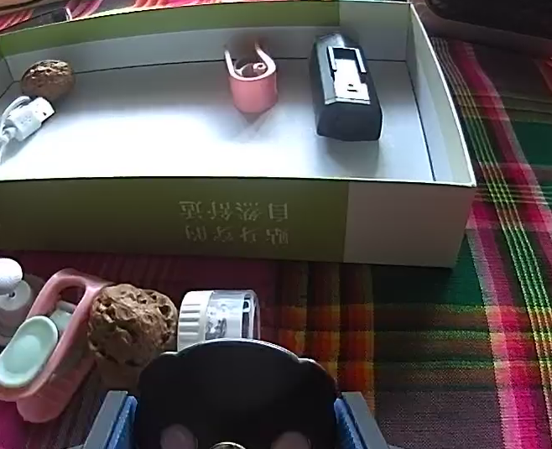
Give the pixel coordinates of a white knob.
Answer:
(3, 284)

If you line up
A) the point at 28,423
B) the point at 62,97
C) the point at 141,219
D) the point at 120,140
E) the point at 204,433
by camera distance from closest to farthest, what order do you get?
1. the point at 204,433
2. the point at 28,423
3. the point at 141,219
4. the point at 120,140
5. the point at 62,97

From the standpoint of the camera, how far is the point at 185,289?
165mm

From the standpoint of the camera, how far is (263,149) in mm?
213

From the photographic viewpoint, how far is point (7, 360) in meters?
0.122

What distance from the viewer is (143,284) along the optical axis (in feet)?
0.547

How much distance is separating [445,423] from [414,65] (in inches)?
6.81

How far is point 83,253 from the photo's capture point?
17.7 centimetres

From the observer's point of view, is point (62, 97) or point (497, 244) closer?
point (497, 244)

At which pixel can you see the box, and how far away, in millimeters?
(150, 208), 157 millimeters

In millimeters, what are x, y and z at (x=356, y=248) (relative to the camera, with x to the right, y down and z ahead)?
(25, 7, 161)

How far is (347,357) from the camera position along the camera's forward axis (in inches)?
5.64

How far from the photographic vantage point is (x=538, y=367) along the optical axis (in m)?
0.136

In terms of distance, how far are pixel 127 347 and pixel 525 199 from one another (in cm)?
15.7

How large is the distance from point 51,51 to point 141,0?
14.0 centimetres

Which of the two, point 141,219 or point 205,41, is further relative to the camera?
point 205,41

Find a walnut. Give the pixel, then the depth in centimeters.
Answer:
(131, 330), 12.2 centimeters

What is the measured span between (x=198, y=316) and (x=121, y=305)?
2.0cm

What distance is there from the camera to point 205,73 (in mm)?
265

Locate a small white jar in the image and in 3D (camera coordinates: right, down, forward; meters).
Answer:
[217, 317], at (-0.014, 0.023, 0.124)

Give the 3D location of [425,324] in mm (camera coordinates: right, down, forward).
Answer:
(46, 29, 150)
